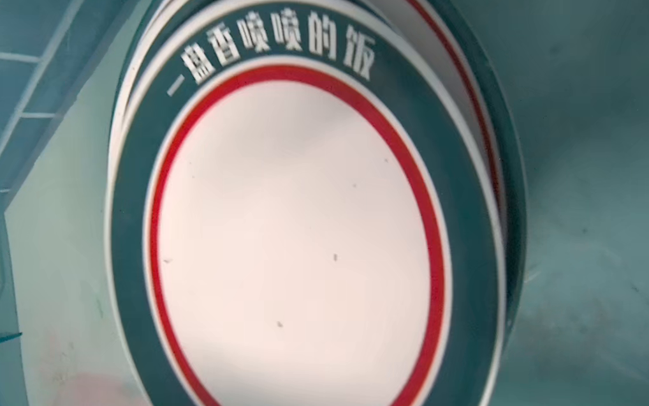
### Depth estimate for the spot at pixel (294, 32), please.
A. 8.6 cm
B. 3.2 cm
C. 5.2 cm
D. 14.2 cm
D.

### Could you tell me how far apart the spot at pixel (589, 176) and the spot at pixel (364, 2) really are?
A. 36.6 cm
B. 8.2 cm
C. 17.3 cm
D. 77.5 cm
B.

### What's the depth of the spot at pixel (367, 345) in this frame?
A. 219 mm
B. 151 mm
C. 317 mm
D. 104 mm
B.

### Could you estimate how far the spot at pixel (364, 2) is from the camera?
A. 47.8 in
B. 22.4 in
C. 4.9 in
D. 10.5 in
C.

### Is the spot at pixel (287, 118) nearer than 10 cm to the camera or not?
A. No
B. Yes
A.

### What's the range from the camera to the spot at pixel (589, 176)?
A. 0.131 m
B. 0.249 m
A.

